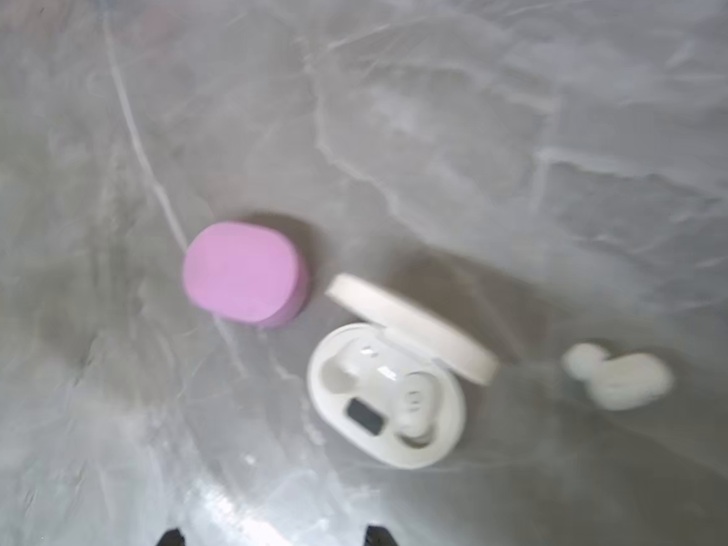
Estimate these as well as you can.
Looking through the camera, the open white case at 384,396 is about 165 millimetres away.
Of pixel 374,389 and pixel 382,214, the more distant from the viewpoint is pixel 382,214.
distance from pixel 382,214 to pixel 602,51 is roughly 100 millimetres
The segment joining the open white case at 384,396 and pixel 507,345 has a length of 51 millimetres.
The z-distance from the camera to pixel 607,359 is 163 millimetres.
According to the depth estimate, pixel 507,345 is 179 millimetres from the camera.
